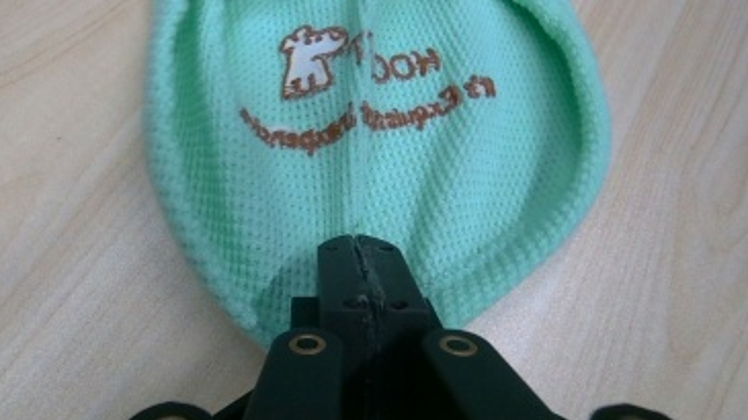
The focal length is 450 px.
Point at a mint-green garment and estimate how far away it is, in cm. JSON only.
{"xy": [396, 119], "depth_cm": 11.3}
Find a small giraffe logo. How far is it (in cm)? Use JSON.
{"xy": [310, 46], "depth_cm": 11.8}
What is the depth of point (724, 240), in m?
0.133
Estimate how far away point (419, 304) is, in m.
0.077
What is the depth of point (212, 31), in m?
0.113
